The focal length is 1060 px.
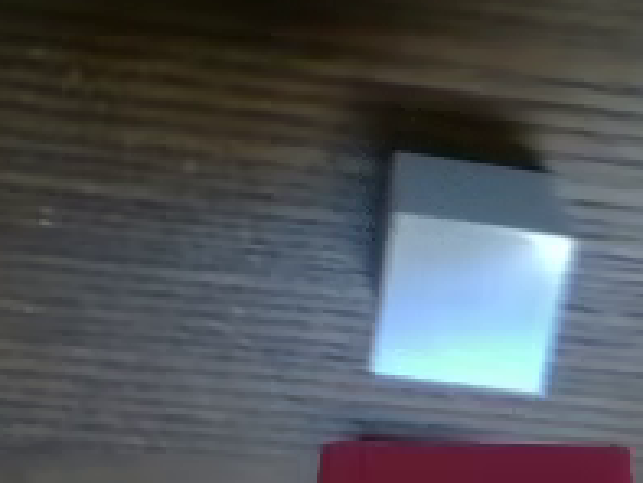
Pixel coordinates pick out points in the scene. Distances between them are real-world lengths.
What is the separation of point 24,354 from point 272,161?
54 millimetres

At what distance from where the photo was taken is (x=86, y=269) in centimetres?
17.7

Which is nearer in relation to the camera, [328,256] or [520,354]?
[520,354]

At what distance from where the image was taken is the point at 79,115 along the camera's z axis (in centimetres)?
16.7

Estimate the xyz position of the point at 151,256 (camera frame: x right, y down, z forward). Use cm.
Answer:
(-2.7, 0.2, 17.6)

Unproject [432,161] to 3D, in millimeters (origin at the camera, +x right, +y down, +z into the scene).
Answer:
(18, -13, 165)

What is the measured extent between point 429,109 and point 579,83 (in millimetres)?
24

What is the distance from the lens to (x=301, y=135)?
166mm

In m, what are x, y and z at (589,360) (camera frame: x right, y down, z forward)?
(0.047, 0.021, 0.180)

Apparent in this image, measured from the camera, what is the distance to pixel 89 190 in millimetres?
172

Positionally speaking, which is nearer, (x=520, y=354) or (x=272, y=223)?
(x=520, y=354)

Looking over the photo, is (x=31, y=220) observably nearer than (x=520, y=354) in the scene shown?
No

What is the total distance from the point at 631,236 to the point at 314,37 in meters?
0.061

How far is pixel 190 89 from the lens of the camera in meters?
0.164

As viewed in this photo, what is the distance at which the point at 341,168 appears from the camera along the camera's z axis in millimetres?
168

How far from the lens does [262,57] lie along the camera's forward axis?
162 millimetres

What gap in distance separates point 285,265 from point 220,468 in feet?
0.135

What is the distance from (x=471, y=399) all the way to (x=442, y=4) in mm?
69

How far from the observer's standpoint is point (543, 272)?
14.6 cm

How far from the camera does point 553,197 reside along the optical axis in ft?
0.514

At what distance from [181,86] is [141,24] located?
11 millimetres
